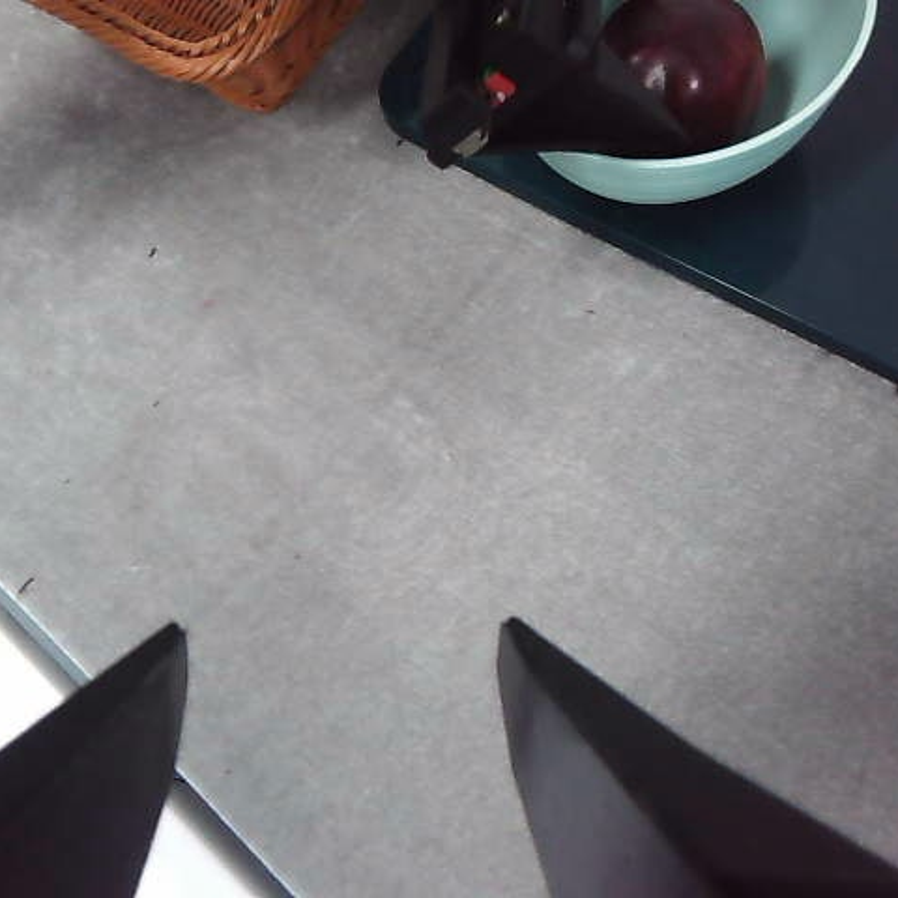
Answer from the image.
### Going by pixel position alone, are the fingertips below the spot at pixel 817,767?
No.

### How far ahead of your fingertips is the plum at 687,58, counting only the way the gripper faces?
0.193 metres.

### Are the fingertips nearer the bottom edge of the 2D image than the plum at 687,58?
Yes.

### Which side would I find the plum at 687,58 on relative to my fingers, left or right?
Right.

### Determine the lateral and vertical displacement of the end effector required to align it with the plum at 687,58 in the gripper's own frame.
0.111 metres right and 0.090 metres up.

